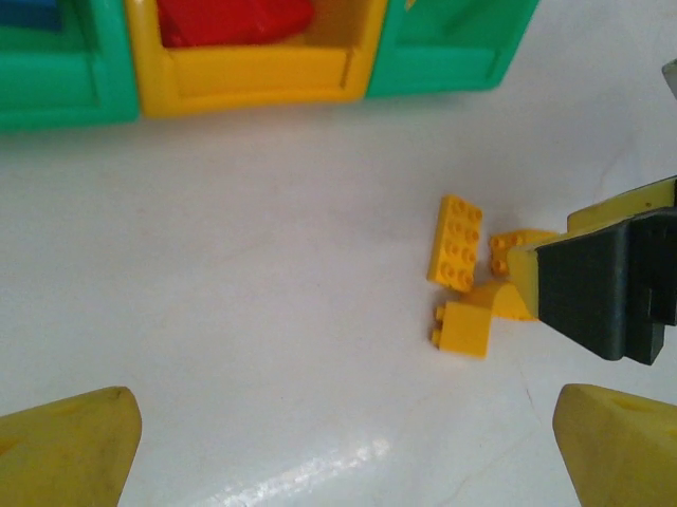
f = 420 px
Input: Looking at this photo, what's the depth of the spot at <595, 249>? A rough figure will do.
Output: ~17 cm.
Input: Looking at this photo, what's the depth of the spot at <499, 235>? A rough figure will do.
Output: ~31 cm.
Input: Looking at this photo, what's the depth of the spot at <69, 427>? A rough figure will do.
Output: ~7 cm.
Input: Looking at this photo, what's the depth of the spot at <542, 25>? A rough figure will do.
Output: ~39 cm.
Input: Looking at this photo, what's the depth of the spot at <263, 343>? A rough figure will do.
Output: ~22 cm.
